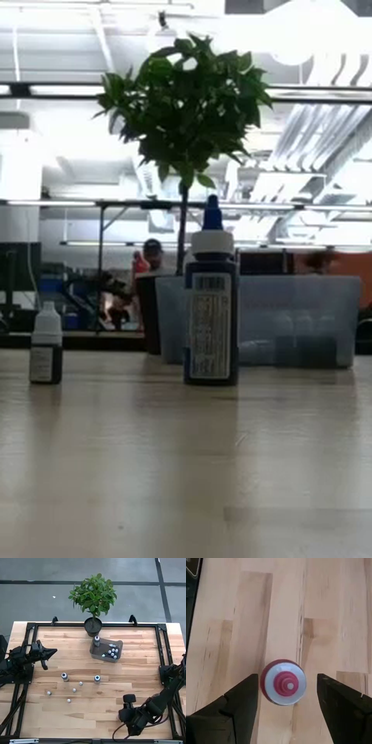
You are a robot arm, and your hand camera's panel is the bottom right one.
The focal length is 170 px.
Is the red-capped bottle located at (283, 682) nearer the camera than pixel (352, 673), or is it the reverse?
the red-capped bottle located at (283, 682)
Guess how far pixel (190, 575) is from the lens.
19.3 cm
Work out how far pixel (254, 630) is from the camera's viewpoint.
20.9 cm
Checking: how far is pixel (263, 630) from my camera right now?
20.9 cm
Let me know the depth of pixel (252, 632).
20.8 cm
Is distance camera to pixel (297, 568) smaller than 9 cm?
no
